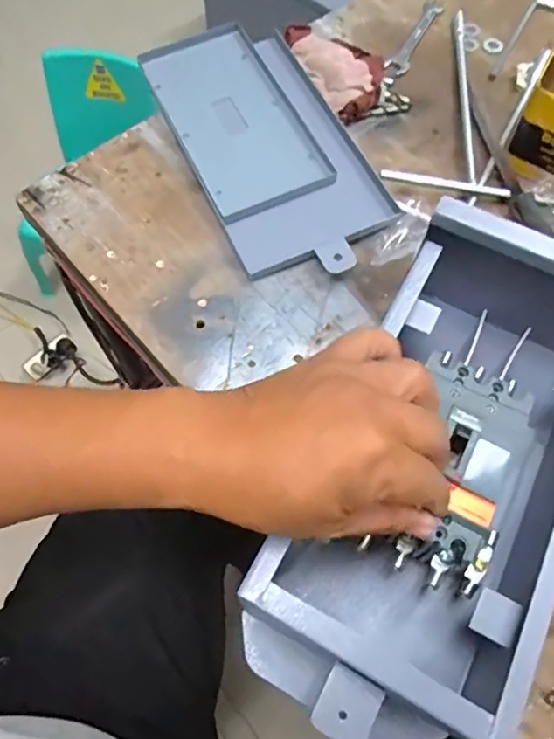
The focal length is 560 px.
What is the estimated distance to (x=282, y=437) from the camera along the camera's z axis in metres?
0.254

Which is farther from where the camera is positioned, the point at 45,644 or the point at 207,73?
the point at 207,73

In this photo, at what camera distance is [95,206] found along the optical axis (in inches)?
21.21

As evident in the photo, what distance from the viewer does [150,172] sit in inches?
22.24

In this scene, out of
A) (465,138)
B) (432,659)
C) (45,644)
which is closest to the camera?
(432,659)

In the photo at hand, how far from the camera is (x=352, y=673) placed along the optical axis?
0.962 feet

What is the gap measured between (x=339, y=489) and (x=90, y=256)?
1.201ft

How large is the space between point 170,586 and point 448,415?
0.980 ft

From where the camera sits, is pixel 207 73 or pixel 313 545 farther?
pixel 207 73

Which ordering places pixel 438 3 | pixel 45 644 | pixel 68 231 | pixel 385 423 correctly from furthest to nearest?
1. pixel 438 3
2. pixel 68 231
3. pixel 45 644
4. pixel 385 423

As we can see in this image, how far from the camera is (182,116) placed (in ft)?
1.936

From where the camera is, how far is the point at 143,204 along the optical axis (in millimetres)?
552

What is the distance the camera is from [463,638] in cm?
37.7

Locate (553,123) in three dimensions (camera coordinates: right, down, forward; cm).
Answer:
(25.6, -22.8, 51.8)

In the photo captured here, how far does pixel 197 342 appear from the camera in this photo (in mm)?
479

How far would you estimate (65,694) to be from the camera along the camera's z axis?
45.8 centimetres

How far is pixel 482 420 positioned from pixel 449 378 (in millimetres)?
38

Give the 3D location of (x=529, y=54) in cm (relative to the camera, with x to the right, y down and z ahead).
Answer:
(29.4, -36.6, 65.0)

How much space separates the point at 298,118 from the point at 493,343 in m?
0.319

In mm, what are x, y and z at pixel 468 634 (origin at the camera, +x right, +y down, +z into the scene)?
(129, 179, 377)

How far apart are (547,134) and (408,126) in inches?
5.57

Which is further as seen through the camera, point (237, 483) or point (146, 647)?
point (146, 647)

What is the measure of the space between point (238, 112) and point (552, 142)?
1.041 feet
